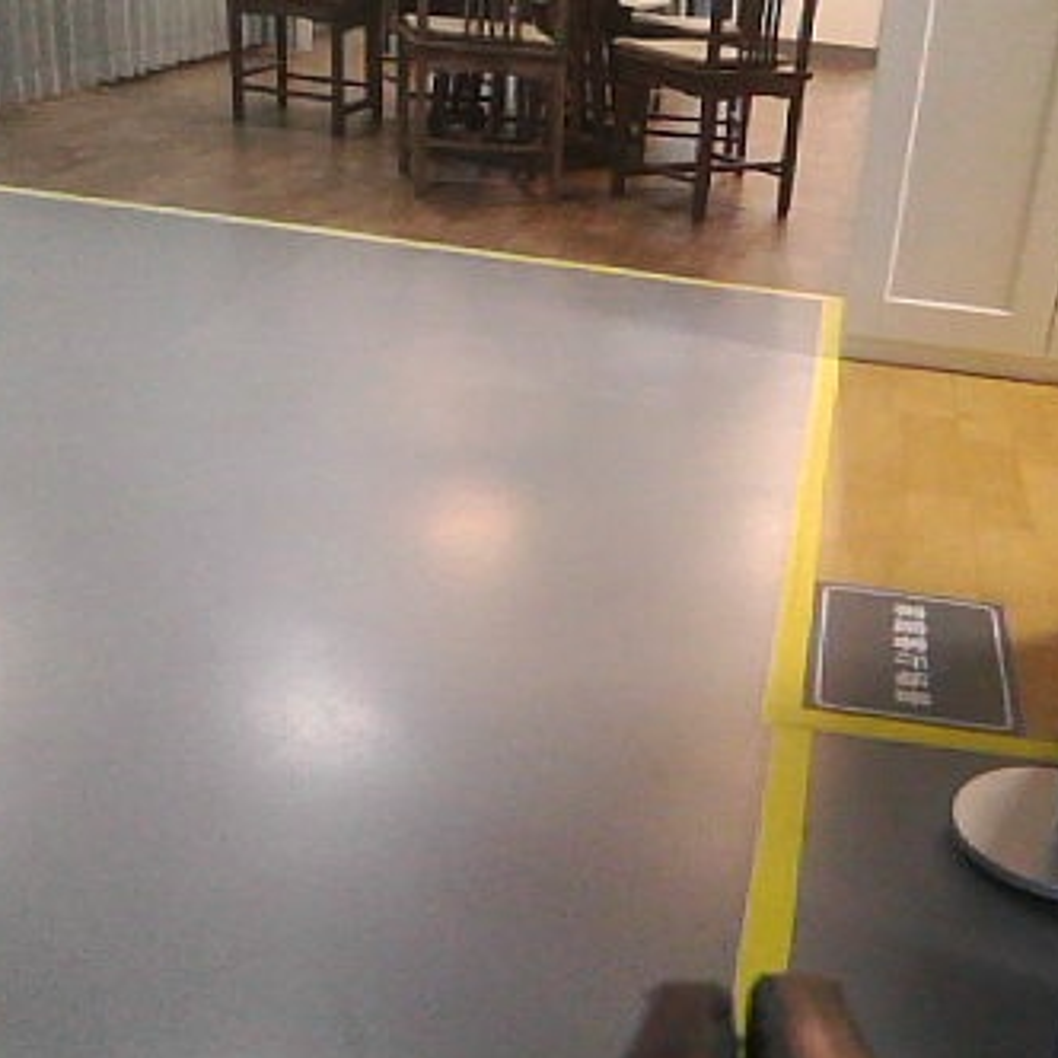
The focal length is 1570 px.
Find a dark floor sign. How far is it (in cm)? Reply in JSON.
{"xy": [893, 654], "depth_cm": 230.0}
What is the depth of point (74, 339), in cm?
329.9
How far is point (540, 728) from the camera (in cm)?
201.7
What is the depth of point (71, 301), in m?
3.545
